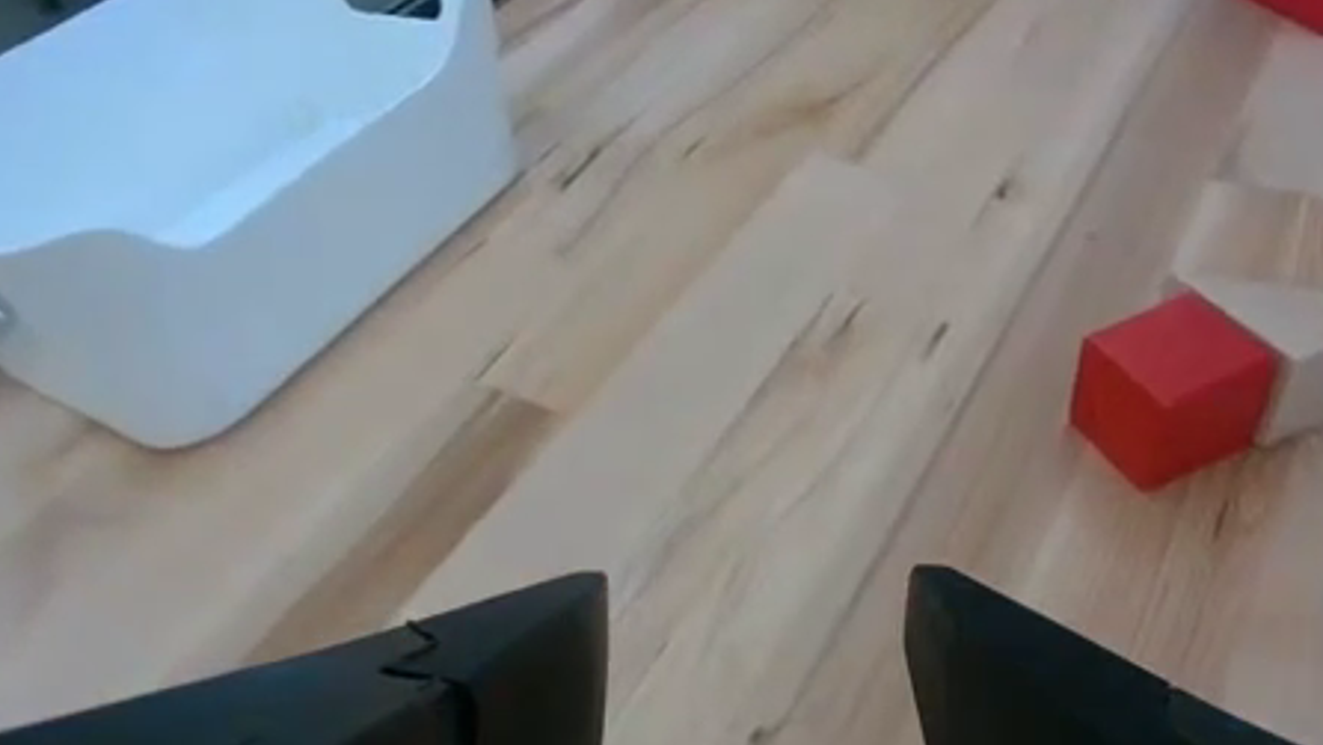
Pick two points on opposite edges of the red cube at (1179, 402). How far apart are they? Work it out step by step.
Actual size: about 4.0 cm
Opposite edges: (1140, 316), (1208, 464)
Size in pixels = sqrt((1208 - 1140)^2 + (464 - 316)^2) = 163 px
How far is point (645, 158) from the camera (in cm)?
37.7
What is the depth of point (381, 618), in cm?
24.4
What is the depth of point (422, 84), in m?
0.32
